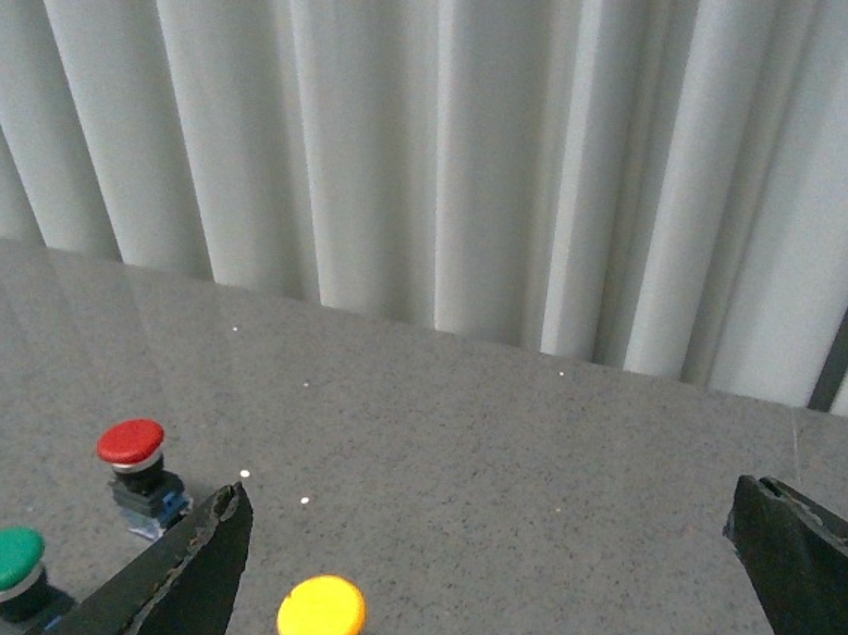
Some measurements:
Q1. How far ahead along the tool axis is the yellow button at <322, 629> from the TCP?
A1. ~89 mm

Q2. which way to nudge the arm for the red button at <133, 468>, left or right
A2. Left

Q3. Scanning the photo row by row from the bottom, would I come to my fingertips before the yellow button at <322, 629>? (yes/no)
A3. No

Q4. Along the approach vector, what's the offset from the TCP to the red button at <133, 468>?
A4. ~201 mm

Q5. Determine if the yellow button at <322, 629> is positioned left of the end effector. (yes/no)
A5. Yes

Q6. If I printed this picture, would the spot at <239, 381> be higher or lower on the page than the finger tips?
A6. Higher

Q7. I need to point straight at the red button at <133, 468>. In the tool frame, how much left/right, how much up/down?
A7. Left: 183 mm / down: 162 mm

